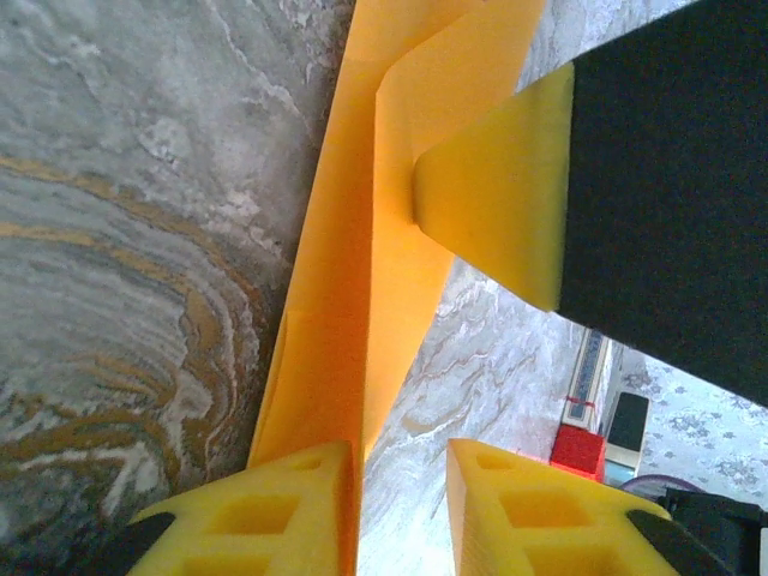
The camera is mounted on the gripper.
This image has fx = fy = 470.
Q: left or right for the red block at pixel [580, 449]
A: Right.
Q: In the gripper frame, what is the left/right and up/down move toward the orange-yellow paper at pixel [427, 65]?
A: Right: 0.7 centimetres / up: 7.2 centimetres.
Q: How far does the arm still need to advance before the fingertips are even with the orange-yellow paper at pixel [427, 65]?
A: 4.9 centimetres.
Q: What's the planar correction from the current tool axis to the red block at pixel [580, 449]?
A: Right: 12.7 centimetres / down: 16.5 centimetres.
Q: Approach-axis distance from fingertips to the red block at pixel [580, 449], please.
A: 17.4 centimetres.
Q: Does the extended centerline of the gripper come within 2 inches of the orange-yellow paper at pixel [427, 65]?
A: No.
